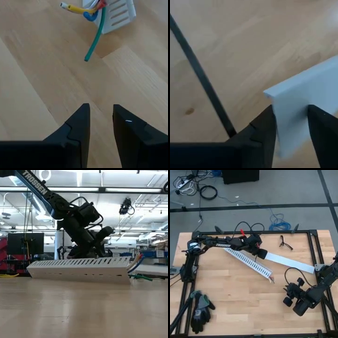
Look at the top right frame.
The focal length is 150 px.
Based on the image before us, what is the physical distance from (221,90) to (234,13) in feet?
0.255

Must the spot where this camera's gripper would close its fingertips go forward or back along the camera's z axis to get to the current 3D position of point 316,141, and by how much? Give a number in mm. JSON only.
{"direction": "back", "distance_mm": 23}

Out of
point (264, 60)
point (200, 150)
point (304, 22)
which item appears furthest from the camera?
point (304, 22)

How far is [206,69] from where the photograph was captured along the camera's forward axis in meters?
0.137

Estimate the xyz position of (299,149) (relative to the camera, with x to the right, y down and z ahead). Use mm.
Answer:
(50, 72, 159)

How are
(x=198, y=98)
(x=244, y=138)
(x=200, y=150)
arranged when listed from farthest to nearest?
(x=198, y=98)
(x=244, y=138)
(x=200, y=150)

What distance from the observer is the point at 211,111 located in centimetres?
13.4

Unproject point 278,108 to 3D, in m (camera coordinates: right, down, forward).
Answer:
(0.015, 0.015, 0.093)

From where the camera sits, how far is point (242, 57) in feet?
0.493

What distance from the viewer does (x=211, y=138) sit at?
0.130m

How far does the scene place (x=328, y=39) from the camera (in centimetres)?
20.0

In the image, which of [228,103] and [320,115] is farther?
[228,103]

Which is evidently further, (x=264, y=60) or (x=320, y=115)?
(x=264, y=60)

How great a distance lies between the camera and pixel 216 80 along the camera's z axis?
0.455 feet

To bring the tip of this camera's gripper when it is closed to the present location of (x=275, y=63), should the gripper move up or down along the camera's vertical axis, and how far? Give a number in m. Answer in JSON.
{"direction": "up", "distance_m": 0.043}

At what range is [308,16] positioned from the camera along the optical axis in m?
0.191

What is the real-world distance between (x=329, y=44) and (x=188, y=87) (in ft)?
0.600

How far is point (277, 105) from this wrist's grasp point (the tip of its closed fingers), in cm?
2.1

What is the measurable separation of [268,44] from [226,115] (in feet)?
0.277

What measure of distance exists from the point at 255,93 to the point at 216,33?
0.066m

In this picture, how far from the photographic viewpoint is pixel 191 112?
12.8 centimetres

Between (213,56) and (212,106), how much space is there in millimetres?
44

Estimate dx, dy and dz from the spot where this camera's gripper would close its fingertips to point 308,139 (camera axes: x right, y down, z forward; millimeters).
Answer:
(34, 44, 58)

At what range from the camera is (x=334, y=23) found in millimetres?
211

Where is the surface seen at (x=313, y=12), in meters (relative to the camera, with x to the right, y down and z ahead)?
(0.081, -0.099, 0.197)

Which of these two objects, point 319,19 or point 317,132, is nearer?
point 317,132
